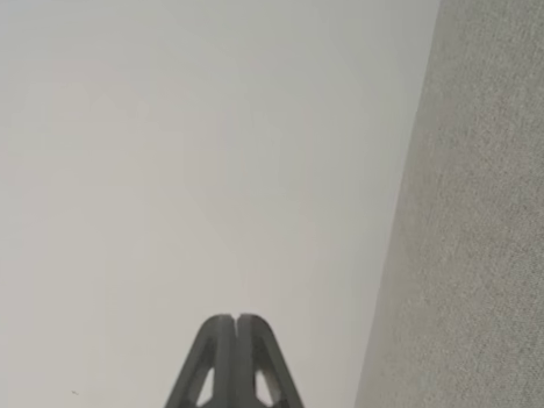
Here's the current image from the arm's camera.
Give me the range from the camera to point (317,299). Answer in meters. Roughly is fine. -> Approximately 0.64 m.
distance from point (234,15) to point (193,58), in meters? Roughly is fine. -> Around 0.05 m, point to point.
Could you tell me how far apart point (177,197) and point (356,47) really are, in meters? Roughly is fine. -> Close to 0.23 m.
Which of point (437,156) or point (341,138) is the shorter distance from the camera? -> Point (437,156) is the nearer one.
